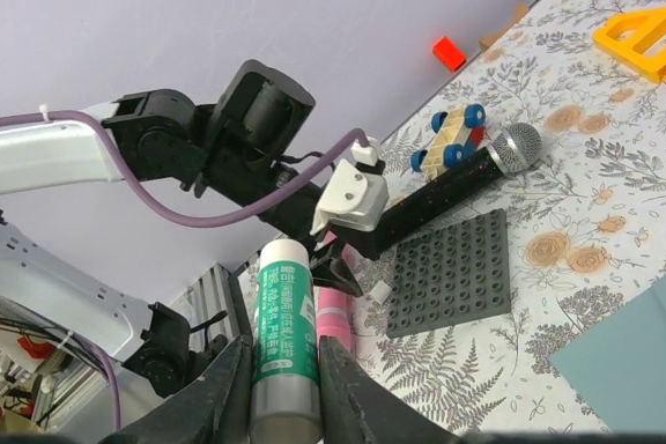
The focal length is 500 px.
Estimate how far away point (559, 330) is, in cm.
41.0
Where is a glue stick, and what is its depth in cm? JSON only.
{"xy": [286, 413], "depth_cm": 12.2}
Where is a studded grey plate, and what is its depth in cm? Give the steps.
Position in the image: (452, 260)
Edges: (392, 286), (508, 259)
Size in pixels = sqrt((508 - 392)^2 + (286 - 259)^2) = 119 px
True size ≈ 12.5 cm
Depth = focal length * true size / size in pixels = 500 * 12.5 / 119 = 52.5 cm
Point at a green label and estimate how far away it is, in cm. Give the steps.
Position in the image: (286, 305)
Edges: (258, 321), (314, 322)
Size in pixels = sqrt((314 - 258)^2 + (322 - 321)^2) = 56 px
True size ≈ 1.7 cm
Depth = focal length * true size / size in pixels = 500 * 1.7 / 56 = 15.2 cm
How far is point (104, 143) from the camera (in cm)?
42.2
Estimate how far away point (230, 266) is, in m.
0.946
